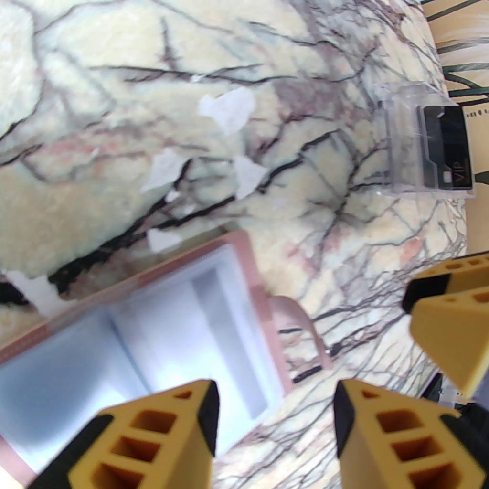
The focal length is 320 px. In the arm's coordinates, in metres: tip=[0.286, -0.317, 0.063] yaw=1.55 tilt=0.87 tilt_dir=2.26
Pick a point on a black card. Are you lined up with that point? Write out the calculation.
Black card: pixel (446, 147)
Where the gripper would land if it went straight down: (183, 346)
Gap right in the picture: about 0.249 m
Gap up in the picture: about 0.143 m
Picture right, in the arm's axes = (cos(yaw), sin(yaw)) = (cos(1.55), sin(1.55)) = (0.021, 1.000)
Picture up, in the arm's axes = (-sin(yaw), cos(yaw)) = (-1.000, 0.021)
Move = gap right * picture right + gap up * picture up = 0.249 * (0.021, 1.000) + 0.143 * (-1.000, 0.021) = (-0.138, 0.252) m
Target = tip + move = (0.286, -0.317) + (-0.138, 0.252) = (0.148, -0.065) m
Length of the move = sqrt((-0.138)^2 + 0.252^2) = 0.287 m
Lined up (within 0.02 m)? 0.287 >= 0.02, so no
